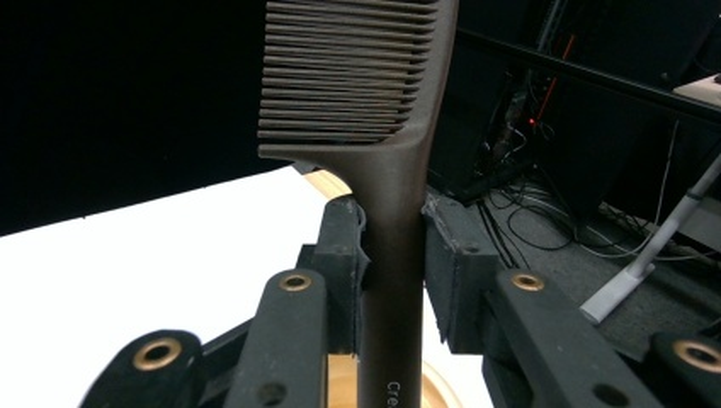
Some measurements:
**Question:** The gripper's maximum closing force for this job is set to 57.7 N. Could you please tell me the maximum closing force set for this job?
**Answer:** 57.7 N

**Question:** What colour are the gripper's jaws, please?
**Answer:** The gripper's jaws are black.

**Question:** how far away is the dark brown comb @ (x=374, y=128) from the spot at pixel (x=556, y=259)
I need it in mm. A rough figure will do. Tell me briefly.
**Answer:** About 1582 millimeters, straight-line.

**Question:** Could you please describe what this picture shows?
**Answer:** A robotic gripper holds a dark comb upright by its handle above a bright white surface with a round, light tan object on it, while cables lie on a grey floor in the background.

